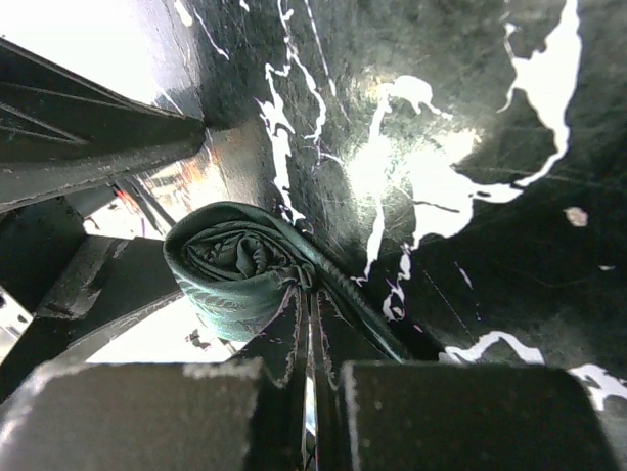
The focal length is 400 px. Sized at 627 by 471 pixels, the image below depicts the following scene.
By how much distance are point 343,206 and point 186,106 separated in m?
0.079

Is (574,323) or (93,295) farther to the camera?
(93,295)

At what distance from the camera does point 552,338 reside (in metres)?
0.070

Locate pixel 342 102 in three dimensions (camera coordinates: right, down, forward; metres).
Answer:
(0.005, -0.025, 0.075)

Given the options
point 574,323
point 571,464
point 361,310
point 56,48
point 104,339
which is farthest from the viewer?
point 56,48

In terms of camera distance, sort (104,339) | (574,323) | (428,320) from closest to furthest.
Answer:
(574,323), (428,320), (104,339)

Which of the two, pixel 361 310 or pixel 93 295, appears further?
pixel 93 295

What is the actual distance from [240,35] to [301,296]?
74 mm

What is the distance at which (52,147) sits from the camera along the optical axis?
11.9 centimetres

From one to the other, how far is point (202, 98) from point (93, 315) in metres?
0.111

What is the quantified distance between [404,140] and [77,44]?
0.230 m

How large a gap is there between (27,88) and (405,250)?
13.6 centimetres

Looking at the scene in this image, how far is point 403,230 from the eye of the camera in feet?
0.282

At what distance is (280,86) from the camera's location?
8.7cm

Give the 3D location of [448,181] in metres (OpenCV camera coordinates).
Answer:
(0.022, -0.009, 0.066)

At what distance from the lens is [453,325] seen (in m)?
0.094

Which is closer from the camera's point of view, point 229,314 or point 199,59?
point 199,59

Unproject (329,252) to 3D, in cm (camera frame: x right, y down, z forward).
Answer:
(0.5, 0.5, 12.6)

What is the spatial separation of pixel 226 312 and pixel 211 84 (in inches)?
2.86

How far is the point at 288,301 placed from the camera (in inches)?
4.84

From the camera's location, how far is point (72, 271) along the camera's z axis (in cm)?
19.2

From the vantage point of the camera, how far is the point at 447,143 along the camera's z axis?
61mm

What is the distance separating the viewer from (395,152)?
7.2 cm
